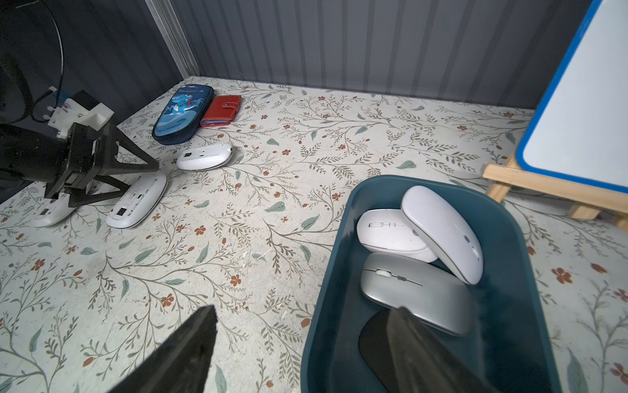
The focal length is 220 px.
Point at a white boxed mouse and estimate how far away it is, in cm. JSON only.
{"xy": [201, 159], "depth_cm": 41.1}
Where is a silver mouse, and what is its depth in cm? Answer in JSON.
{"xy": [397, 281], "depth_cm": 23.1}
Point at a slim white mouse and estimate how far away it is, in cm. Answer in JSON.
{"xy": [441, 227], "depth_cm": 23.0}
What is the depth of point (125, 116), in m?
0.64
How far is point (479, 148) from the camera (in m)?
0.37
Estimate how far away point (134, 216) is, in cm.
35.8
